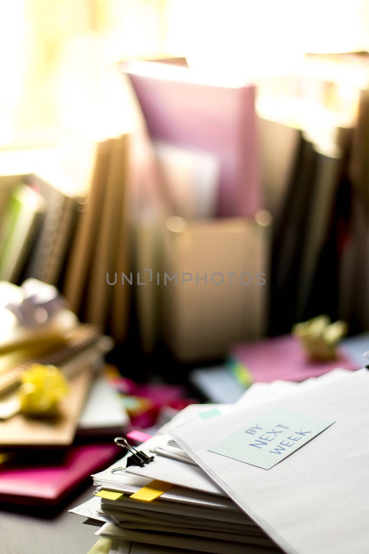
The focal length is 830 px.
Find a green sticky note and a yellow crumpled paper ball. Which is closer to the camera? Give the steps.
Green sticky note: at (271, 437), depth ≈ 55.5 cm
Yellow crumpled paper ball: at (42, 390), depth ≈ 73.7 cm
Depths: 55.5 < 73.7
Answer: green sticky note
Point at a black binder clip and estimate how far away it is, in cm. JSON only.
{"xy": [134, 456], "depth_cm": 56.1}
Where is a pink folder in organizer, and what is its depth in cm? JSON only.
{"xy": [203, 125], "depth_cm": 96.9}
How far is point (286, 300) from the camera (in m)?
1.05
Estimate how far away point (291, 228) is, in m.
1.01
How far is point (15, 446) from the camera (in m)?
0.70
